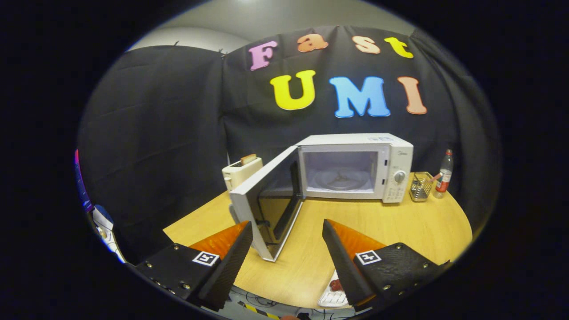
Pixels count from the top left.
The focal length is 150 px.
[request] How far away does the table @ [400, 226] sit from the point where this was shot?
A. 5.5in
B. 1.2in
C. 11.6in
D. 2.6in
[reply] C. 11.6in
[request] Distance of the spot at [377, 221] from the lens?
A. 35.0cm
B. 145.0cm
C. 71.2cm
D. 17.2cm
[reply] A. 35.0cm
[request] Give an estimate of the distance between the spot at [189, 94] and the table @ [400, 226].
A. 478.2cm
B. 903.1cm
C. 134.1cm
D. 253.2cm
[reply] C. 134.1cm
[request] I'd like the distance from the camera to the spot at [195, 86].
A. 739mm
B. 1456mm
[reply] A. 739mm
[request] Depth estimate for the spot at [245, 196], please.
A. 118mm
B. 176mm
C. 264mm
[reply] B. 176mm
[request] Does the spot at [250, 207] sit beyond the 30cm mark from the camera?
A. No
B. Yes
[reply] A. No
